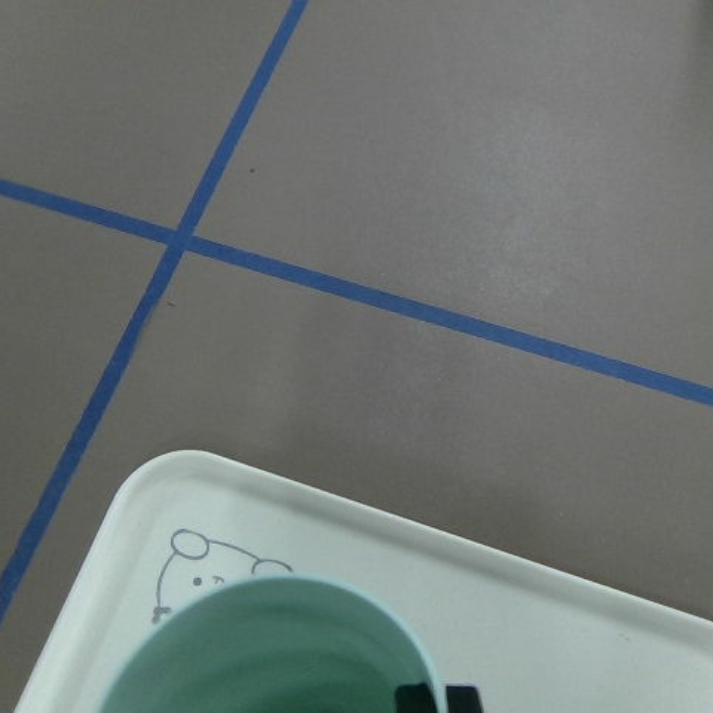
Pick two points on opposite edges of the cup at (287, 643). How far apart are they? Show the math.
Actual span ≈ 7.4 cm
Opposite edges: (144, 643), (419, 643)
Span in the image = 419 − 144 = 275 px
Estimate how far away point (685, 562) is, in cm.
33.1
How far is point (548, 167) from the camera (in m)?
0.413
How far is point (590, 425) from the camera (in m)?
0.354
